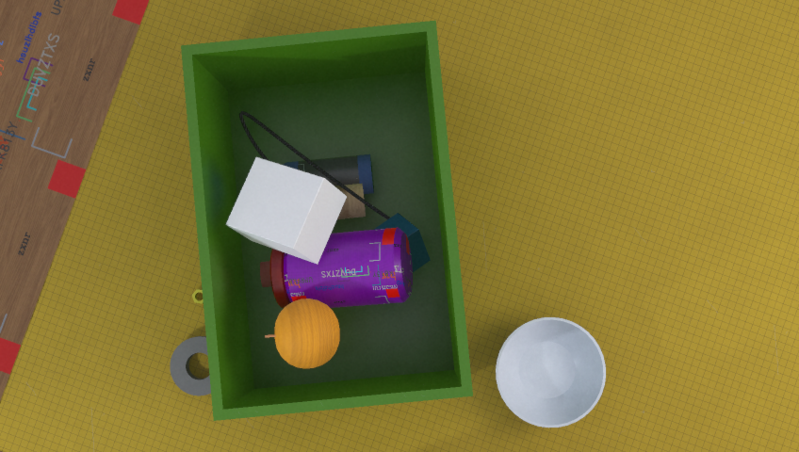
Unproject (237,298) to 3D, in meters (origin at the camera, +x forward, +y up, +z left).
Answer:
(1.281, -0.083, 0.184)

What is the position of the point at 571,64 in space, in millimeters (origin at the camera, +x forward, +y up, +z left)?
(1355, 195, -207)

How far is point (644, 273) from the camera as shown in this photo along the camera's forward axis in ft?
4.40

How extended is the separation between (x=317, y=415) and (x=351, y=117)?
36.0 cm

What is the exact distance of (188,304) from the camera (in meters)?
1.35

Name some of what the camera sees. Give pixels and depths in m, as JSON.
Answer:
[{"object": "box", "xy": [286, 209], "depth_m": 1.122}, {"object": "jar", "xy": [348, 270], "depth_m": 1.152}]

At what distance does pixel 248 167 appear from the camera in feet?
4.43

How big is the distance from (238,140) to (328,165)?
4.88 inches

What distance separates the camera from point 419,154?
53.12 inches

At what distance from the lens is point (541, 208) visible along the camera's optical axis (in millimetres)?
1347

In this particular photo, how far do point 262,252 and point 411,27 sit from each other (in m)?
0.36

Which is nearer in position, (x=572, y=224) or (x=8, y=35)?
(x=572, y=224)

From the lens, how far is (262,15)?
4.474ft

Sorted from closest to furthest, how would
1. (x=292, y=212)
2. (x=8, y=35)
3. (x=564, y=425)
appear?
(x=292, y=212), (x=564, y=425), (x=8, y=35)

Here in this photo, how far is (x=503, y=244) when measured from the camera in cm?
134.5

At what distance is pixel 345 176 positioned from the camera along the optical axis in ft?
4.27

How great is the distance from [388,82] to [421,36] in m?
0.20
